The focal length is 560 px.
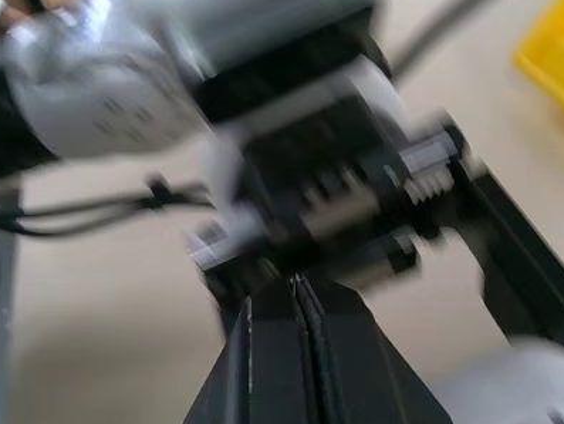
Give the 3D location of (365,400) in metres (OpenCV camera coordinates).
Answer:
(0.010, 0.021, 0.063)

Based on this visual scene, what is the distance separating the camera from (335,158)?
0.14 m

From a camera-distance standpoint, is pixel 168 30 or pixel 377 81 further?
pixel 377 81

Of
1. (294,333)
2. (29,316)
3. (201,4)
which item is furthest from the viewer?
(29,316)

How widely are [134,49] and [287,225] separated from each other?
0.378 ft

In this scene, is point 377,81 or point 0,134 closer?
point 377,81

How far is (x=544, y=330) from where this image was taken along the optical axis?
127 mm

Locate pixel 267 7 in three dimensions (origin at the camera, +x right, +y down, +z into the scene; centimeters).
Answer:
(-0.3, -3.7, 10.6)

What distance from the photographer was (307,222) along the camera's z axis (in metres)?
0.14

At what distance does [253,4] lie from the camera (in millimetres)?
105

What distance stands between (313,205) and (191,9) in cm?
5.4

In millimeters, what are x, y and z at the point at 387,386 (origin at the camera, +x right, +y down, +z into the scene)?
(12, 21, 65)

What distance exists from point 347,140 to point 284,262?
3.5cm

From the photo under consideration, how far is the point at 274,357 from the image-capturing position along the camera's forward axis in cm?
6.7

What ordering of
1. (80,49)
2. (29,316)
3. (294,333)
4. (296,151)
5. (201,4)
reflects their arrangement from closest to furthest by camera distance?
1. (294,333)
2. (201,4)
3. (296,151)
4. (80,49)
5. (29,316)

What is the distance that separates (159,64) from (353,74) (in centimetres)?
9.6

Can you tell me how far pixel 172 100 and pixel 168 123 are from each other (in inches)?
0.47

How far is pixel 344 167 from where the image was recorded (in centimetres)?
14.0

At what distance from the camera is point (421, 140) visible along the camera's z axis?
0.14 m

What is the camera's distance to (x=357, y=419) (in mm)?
60

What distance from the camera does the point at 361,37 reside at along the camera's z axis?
122mm

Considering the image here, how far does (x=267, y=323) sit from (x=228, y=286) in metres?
0.07
